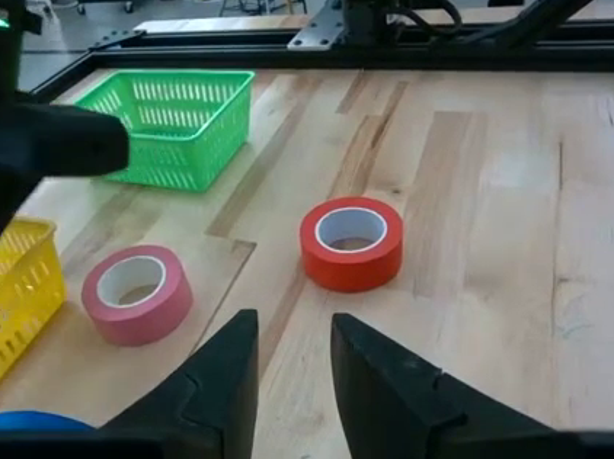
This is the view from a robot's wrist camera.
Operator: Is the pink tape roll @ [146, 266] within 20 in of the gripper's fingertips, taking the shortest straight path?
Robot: Yes.
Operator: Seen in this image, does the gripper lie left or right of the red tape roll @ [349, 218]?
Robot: Left.
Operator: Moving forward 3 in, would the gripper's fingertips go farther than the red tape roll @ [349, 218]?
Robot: No.
